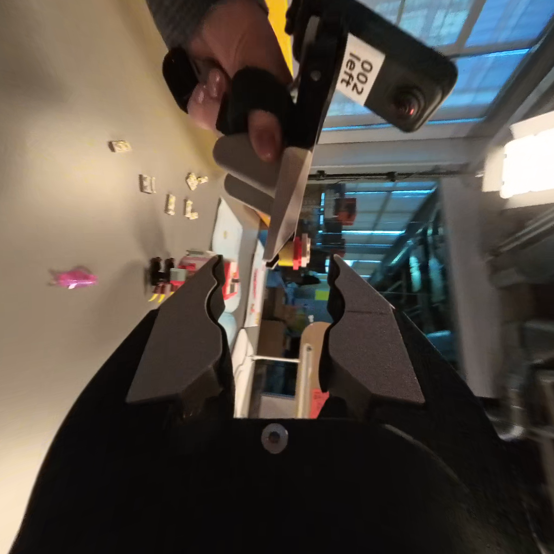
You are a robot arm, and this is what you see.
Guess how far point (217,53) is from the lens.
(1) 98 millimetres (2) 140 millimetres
(2)
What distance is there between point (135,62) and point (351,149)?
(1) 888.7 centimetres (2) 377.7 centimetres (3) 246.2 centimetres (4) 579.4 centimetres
(2)
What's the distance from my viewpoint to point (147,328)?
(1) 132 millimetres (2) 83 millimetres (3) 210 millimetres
(2)
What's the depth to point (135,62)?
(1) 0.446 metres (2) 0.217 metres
(2)
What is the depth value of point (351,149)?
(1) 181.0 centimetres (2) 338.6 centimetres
(2)
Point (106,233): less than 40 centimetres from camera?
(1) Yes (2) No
(1)
